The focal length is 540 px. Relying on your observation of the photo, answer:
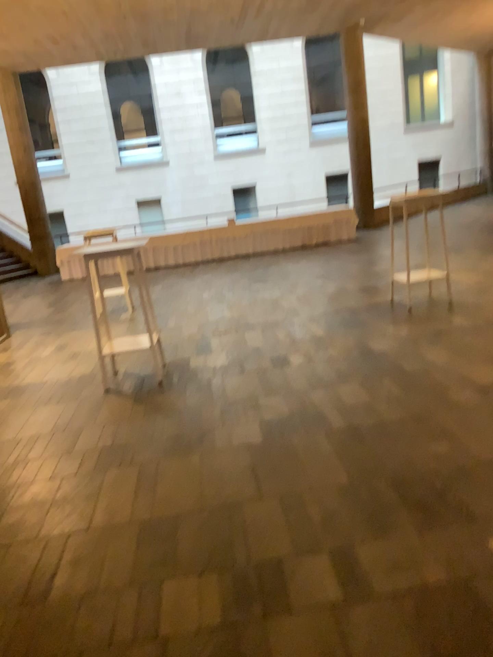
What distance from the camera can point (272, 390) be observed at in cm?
413

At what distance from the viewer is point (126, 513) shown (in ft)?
9.03

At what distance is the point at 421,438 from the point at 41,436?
8.39 ft

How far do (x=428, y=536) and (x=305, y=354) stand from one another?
8.65ft

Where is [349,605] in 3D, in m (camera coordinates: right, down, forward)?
(0.38, 1.04, 1.98)

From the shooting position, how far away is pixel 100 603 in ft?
7.07

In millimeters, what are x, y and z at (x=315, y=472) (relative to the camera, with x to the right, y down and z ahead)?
(376, 805, 2904)

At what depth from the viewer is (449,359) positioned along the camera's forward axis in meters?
4.26

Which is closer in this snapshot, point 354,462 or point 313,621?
point 313,621

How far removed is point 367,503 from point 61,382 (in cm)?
329

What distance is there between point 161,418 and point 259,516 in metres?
1.49

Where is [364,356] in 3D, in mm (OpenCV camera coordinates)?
(1001, 298, 4574)

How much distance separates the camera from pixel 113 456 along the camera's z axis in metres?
3.39

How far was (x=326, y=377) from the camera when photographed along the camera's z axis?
424 cm

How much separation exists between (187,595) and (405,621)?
82 cm

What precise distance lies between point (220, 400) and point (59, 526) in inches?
63.5

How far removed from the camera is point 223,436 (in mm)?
3482

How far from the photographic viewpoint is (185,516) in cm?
267

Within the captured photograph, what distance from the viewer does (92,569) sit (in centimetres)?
236
